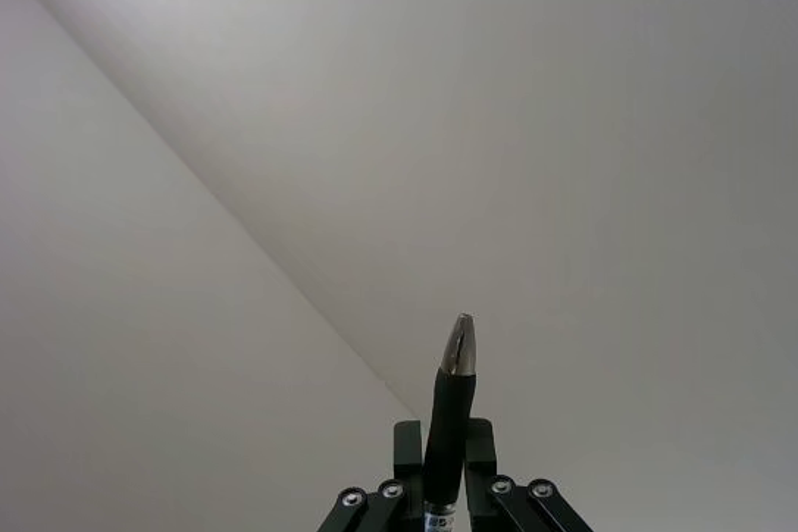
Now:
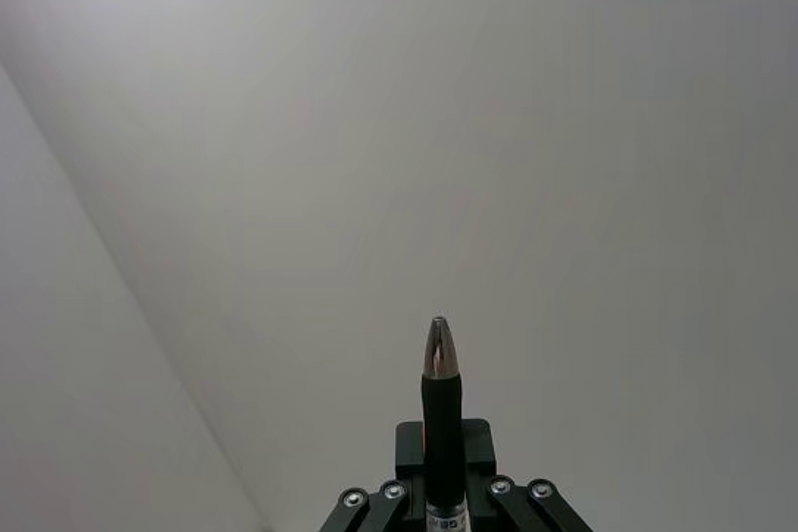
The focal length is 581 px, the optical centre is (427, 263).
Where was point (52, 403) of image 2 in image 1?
[267, 422]
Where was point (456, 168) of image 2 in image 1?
out of view
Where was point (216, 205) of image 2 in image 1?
[342, 175]
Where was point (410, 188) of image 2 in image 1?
[514, 41]
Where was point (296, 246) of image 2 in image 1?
[425, 183]
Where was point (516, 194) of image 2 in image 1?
out of view
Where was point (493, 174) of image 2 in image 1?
out of view
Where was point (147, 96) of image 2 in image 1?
[251, 91]
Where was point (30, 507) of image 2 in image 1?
[273, 522]
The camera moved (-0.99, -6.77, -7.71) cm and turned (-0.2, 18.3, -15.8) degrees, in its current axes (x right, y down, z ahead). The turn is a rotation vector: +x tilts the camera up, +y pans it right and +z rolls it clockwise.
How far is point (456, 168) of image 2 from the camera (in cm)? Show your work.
Same point in image 1: out of view, so can't triangulate
Depth ≈ 36.2 cm
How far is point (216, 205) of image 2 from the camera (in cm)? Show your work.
Same point in image 1: (342, 175)
Lens distortion: small
Corrected for the turn = (342, 175) rotated by (0.2, -18.3, 15.8) degrees = (170, 115)
Shift in y = 115 - 205 = -90 px
Pixels from centre = 115 - 263 = -148 px
Depth = (focal length * move down - pixels from centre * move ahead) / shift = (581 * (-6.77) - (-148) * (-7.71)) / (-90) = (-3933.37 - 1141.08) / (-90) = -5074.45 / (-90) = 56.4 cm
